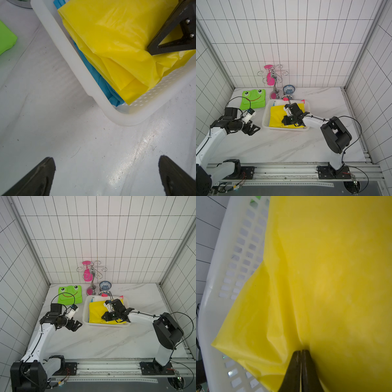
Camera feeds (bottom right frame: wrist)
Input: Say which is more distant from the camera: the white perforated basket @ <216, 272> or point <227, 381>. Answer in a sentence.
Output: Looking at the white perforated basket @ <216, 272> and point <227, 381>, the one further back is the white perforated basket @ <216, 272>.
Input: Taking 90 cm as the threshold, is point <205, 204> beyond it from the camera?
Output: No
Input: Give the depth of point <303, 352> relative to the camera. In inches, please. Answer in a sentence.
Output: The camera sees point <303, 352> at a depth of 3 in.
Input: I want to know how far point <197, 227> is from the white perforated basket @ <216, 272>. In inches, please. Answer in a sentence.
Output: Measured in 3D, the distance from point <197, 227> to the white perforated basket @ <216, 272> is 17 in.
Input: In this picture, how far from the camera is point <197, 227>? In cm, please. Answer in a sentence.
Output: Point <197, 227> is at a depth of 43 cm.
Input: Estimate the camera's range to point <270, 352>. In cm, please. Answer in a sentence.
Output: The camera is separated from point <270, 352> by 10 cm.
